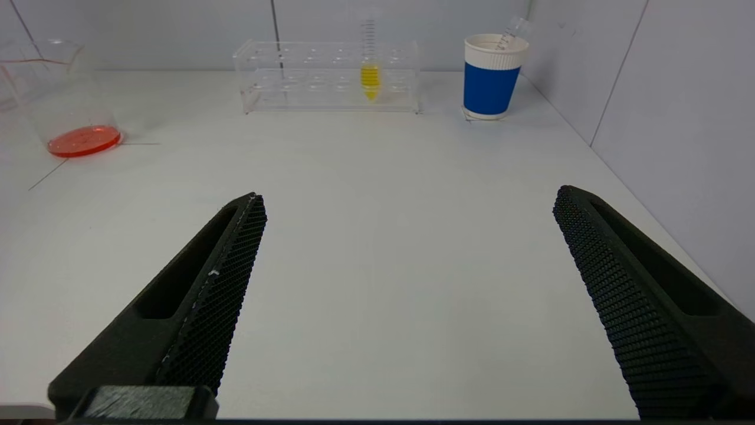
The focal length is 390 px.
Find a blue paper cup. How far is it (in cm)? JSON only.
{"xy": [493, 65], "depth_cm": 45.4}
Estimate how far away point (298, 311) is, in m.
0.262
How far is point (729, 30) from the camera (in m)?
0.275
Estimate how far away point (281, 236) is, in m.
0.323
